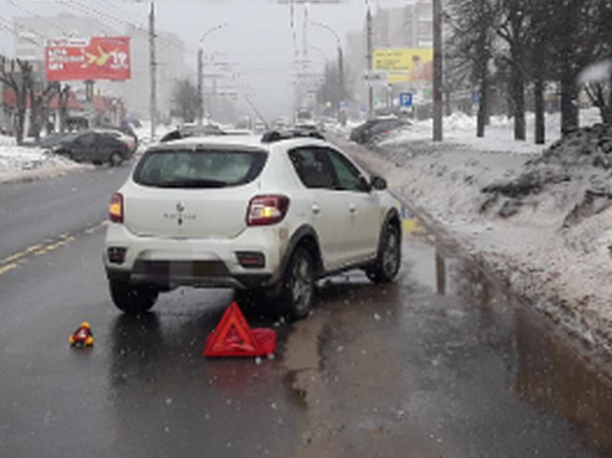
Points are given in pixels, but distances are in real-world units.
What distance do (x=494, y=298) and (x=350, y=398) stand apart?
4189 millimetres

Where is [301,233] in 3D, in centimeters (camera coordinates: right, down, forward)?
(-4, 4, 904)

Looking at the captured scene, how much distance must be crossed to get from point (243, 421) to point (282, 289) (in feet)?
9.18

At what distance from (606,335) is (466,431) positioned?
2805mm

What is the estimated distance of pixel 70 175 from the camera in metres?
38.7

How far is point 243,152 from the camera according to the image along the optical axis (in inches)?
358

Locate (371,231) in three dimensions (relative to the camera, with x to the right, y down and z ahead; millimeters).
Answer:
(650, 24, 10894)

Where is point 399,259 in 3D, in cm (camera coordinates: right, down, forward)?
(101, 33, 1185)

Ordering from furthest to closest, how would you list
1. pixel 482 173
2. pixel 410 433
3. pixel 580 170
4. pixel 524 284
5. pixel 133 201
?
1. pixel 482 173
2. pixel 580 170
3. pixel 524 284
4. pixel 133 201
5. pixel 410 433

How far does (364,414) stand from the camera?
617 cm

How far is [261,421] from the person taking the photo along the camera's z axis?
19.8 ft

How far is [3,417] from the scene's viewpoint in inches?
240

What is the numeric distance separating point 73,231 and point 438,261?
6549mm

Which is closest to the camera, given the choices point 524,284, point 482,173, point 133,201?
point 133,201

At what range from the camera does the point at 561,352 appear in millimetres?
7923

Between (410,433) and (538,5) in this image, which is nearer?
(410,433)

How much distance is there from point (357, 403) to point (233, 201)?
8.94 feet

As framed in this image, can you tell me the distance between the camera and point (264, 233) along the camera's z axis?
8619mm

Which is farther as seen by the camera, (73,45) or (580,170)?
(73,45)

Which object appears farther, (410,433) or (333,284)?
(333,284)

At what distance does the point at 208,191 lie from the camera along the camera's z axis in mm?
8786

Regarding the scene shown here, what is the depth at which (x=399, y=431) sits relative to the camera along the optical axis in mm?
5847

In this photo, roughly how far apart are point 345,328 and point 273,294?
657 millimetres
